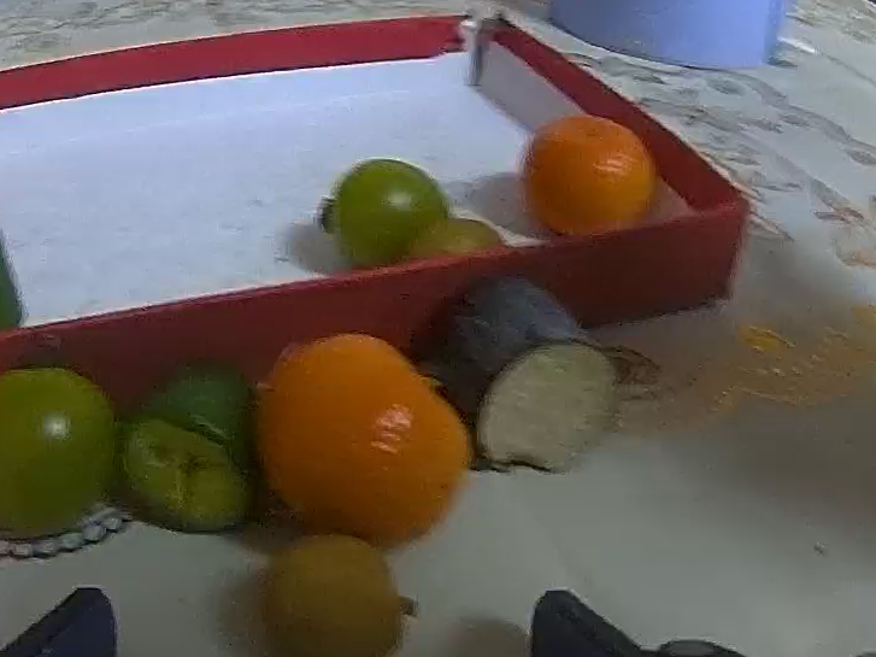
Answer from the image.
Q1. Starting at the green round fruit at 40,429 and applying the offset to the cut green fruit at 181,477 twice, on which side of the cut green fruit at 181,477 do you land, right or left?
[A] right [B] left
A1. [A]

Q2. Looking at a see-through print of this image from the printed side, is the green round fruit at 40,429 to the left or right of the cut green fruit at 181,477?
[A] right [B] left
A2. [B]

